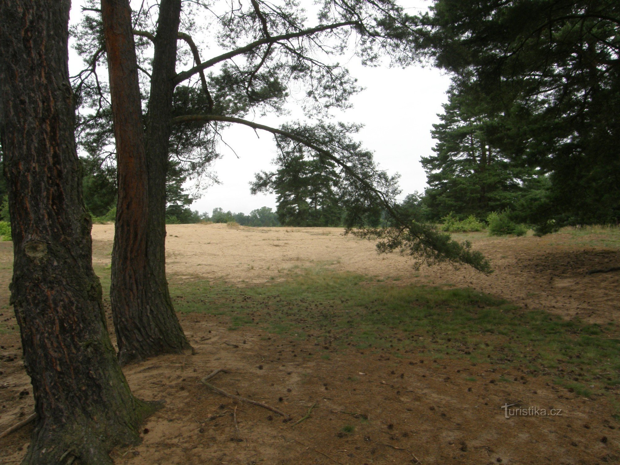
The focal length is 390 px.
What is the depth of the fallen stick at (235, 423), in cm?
330.7
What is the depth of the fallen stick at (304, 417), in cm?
348.6
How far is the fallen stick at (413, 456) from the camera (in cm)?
306.1
